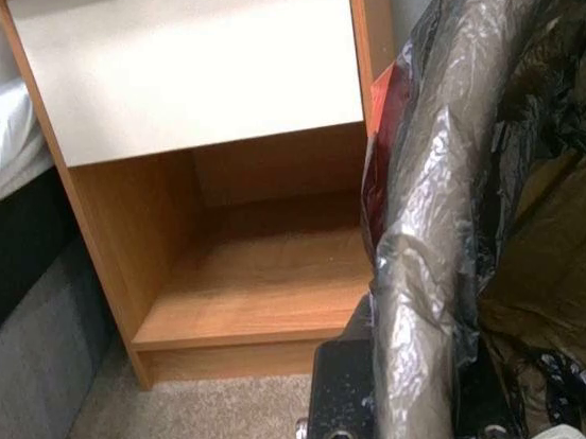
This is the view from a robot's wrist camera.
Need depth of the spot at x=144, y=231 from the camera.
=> 78.2cm
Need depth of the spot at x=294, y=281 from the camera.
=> 75.4cm
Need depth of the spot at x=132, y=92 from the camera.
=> 59.7cm
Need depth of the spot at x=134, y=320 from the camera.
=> 74.5cm
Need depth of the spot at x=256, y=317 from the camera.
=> 71.4cm
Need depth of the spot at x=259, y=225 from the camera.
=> 87.9cm
